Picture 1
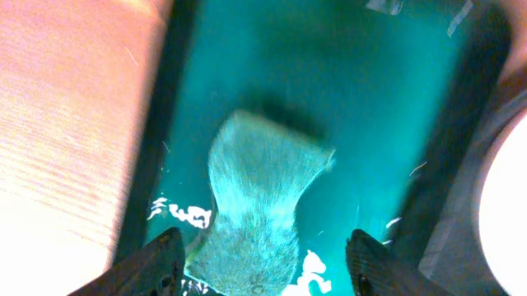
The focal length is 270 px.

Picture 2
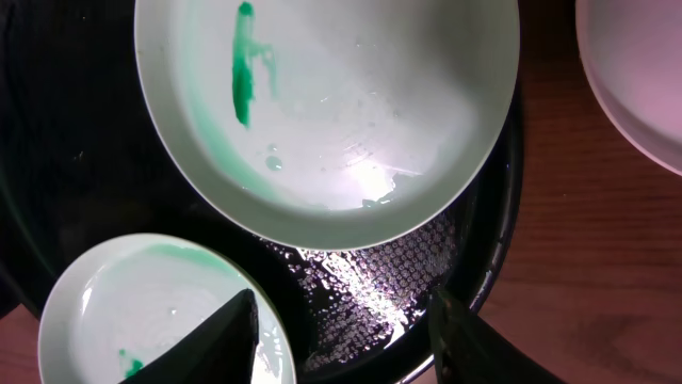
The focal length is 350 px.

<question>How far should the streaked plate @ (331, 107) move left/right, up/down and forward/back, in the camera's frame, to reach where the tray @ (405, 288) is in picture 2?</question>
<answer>0.044 meters right, 0.105 meters down, 0.023 meters forward</answer>
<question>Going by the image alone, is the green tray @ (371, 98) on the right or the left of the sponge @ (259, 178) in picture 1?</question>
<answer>right</answer>
